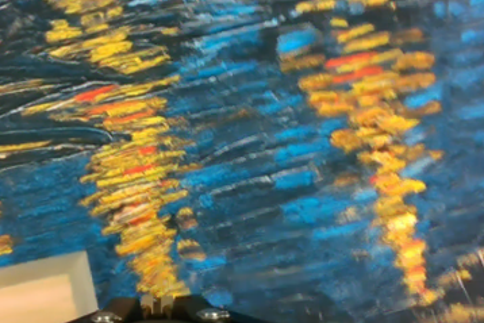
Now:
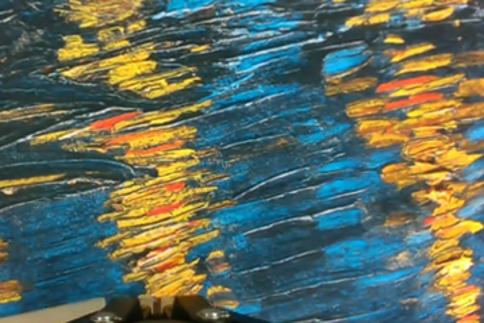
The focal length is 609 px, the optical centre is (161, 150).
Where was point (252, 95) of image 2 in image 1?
[215, 70]
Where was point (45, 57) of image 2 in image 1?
[35, 39]
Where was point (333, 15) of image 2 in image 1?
[285, 2]
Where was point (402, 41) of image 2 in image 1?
[345, 22]
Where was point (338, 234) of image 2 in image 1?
[293, 193]
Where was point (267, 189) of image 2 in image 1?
[229, 153]
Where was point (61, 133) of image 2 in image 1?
[49, 104]
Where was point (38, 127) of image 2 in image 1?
[28, 100]
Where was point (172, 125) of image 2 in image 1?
[145, 96]
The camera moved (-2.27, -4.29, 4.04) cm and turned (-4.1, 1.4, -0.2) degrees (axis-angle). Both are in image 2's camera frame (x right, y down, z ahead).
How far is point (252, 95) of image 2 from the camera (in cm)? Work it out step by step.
Match in image 1: (215, 70)
Lens distortion: small
With the camera's turn undone = (215, 70) rotated by (4.1, -1.4, 0.2) degrees = (201, 26)
Shift in y = 26 - 95 = -69 px
Pixels from centre = 26 - 150 = -124 px
Depth = (focal length * move down - pixels from centre * move ahead) / shift = (609 * (-4.29) - (-124) * 4.04) / (-69) = (-2612.61 - (-500.96)) / (-69) = -2111.65 / (-69) = 30.6 cm
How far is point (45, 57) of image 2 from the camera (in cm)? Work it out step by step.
Match in image 1: (35, 39)
Lens distortion: small
With the camera's turn undone = (35, 39) rotated by (4.1, -1.4, 0.2) degrees = (18, -8)
Shift in y = -8 - 57 = -65 px
Pixels from centre = -8 - 150 = -158 px
Depth = (focal length * move down - pixels from centre * move ahead) / shift = (609 * (-4.29) - (-158) * 4.04) / (-65) = (-2612.61 - (-638.32)) / (-65) = -1974.29 / (-65) = 30.4 cm
